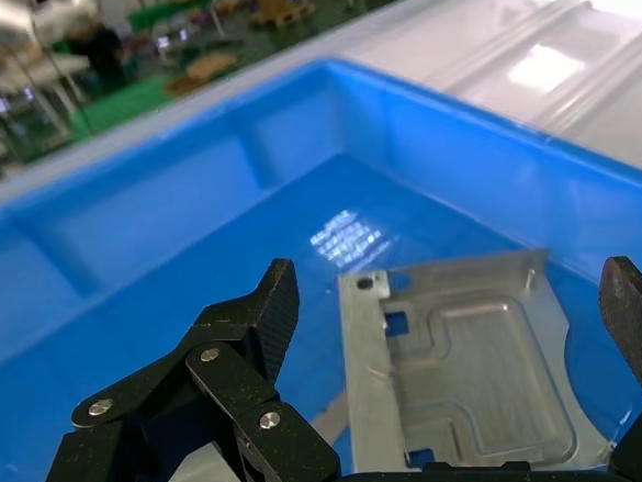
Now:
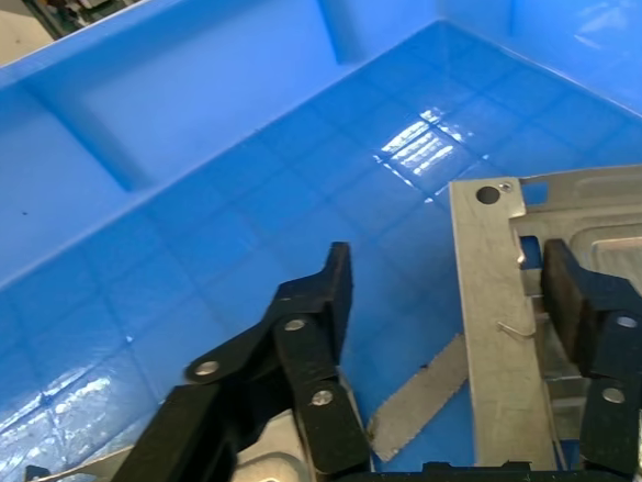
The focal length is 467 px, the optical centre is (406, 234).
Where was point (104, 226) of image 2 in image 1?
[56, 327]
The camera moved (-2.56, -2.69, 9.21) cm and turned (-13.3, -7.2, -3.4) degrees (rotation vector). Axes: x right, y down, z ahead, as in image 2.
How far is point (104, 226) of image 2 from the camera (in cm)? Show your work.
Same point in image 1: (56, 327)
Lens distortion: too large to triangulate
Estimated depth ≈ 28.3 cm
